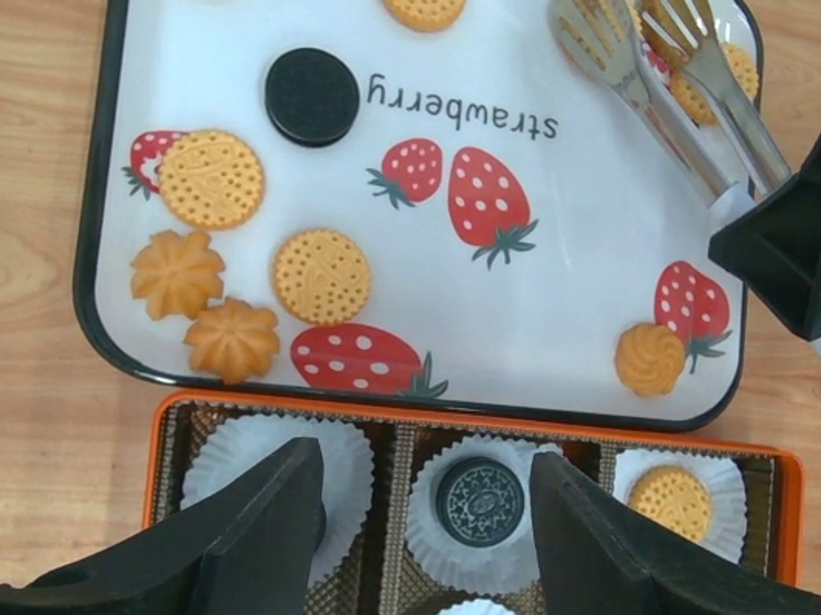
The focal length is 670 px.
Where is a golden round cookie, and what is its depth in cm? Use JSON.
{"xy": [207, 173], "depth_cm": 31.5}
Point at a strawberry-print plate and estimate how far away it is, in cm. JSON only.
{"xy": [504, 189], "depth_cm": 36.4}
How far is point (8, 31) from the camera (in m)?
0.306
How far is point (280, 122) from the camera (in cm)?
32.7
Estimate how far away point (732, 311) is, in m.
0.389
